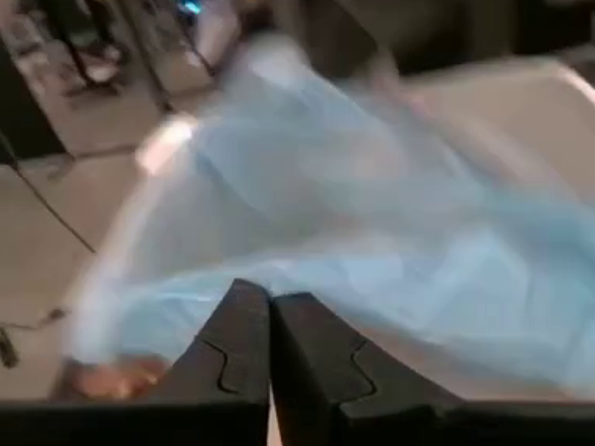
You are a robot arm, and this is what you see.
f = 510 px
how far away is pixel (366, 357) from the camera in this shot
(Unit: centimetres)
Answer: 7.1 cm
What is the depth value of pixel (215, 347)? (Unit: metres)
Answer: 0.071 m
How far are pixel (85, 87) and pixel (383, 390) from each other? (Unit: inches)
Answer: 177.6 in
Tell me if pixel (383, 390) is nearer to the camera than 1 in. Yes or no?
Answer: no
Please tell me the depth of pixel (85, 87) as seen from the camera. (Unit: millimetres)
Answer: 4040 mm
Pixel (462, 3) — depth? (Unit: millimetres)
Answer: 209 mm
